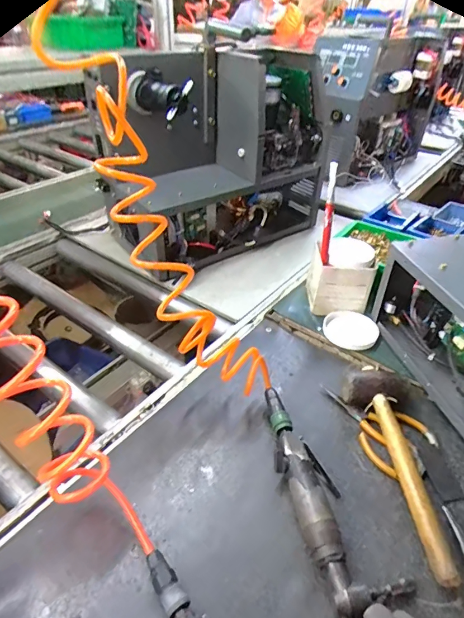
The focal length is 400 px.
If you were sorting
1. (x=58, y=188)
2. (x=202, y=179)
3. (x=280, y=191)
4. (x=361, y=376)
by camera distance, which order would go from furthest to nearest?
1. (x=58, y=188)
2. (x=280, y=191)
3. (x=202, y=179)
4. (x=361, y=376)

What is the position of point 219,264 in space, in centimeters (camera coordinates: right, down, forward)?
(-3.1, -11.2, 99.4)

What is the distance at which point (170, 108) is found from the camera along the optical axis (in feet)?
2.289

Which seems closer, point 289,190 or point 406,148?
point 289,190

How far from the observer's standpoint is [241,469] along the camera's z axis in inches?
21.57

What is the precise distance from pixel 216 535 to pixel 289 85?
0.977 metres

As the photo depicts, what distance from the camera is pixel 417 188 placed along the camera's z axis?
1411mm

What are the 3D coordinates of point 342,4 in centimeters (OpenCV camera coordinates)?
(62.4, -172.0, 225.8)

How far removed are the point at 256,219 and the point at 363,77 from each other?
62.8cm

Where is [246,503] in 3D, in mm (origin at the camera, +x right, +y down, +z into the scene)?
(18, 249, 512)

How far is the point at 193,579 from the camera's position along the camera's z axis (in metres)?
0.451

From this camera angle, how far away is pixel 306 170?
100.8 centimetres

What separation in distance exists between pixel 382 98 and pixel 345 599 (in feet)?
5.159

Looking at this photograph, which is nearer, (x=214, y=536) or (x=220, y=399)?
(x=214, y=536)

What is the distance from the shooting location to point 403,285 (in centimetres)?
70.5

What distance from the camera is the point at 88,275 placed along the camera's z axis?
6.668 feet

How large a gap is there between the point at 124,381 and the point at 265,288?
0.458 meters

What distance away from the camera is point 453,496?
0.521m

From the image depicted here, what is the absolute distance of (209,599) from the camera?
43.7 cm

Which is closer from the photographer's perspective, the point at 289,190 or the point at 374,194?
the point at 289,190

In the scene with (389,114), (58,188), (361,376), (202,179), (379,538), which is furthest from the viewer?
(389,114)

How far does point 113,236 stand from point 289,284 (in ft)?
1.676

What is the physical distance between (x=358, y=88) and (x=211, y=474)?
120.6 centimetres
